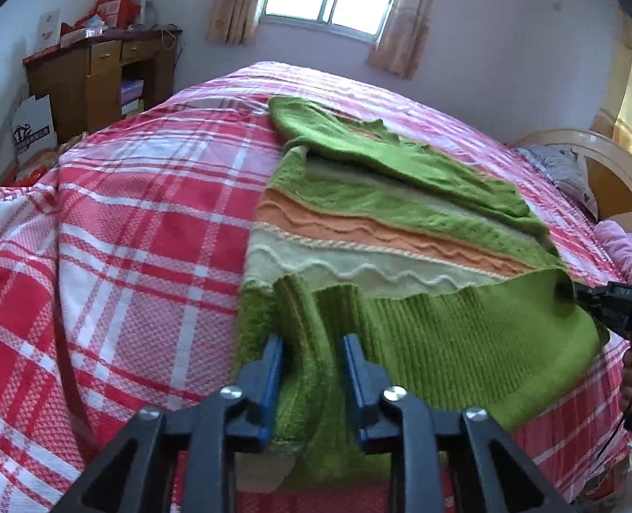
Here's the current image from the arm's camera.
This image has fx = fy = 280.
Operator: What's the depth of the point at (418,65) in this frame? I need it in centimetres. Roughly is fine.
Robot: 163 cm
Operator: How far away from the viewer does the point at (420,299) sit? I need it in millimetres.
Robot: 144 mm
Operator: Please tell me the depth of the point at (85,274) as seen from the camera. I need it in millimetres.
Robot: 102 mm
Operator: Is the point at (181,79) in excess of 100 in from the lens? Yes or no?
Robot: no
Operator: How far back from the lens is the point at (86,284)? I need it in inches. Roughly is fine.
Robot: 4 in
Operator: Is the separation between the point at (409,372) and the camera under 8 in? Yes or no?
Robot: yes
